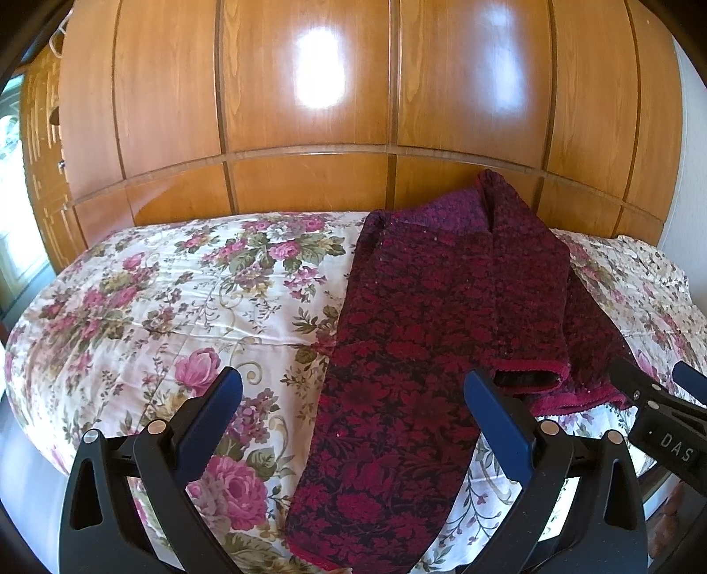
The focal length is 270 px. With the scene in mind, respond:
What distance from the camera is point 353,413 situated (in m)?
0.171

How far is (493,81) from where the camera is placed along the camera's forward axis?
0.405 m

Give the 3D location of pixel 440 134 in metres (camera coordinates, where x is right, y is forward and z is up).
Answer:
(0.193, 0.507, 0.354)

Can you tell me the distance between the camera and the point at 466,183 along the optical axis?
1.880 ft

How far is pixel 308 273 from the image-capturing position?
39.4cm

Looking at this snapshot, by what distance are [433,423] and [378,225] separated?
313 mm

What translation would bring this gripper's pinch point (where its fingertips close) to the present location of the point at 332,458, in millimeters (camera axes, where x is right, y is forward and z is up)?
(-14, 22, -72)

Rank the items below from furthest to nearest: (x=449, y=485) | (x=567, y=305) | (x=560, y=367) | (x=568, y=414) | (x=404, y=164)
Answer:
(x=404, y=164) > (x=567, y=305) > (x=568, y=414) > (x=560, y=367) > (x=449, y=485)

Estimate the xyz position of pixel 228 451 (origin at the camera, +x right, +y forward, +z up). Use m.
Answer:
(-0.105, 0.182, -0.131)

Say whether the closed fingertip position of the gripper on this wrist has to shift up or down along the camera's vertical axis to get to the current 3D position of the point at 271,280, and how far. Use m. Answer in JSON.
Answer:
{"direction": "up", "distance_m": 0.055}

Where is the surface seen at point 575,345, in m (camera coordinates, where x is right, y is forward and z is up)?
(0.255, 0.232, -0.059)

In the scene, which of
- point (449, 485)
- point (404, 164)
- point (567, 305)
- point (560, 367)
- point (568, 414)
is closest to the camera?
point (449, 485)

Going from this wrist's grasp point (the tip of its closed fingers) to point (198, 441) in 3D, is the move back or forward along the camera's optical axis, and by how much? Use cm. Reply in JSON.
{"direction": "back", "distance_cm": 6.6}

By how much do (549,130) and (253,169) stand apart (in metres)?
0.745

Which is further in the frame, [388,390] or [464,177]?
[464,177]

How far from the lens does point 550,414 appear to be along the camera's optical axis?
18.3cm

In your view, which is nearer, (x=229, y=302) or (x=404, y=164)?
(x=229, y=302)

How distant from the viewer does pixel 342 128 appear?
20.32 inches

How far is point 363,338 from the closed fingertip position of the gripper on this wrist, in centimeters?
8.7

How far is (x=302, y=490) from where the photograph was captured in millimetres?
145

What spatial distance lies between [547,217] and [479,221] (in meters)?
0.355

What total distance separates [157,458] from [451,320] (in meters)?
0.225

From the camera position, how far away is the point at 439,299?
260 mm

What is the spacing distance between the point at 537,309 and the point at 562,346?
0.227ft

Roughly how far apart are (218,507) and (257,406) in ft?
0.337

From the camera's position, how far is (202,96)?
0.448 m

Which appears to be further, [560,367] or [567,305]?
[567,305]
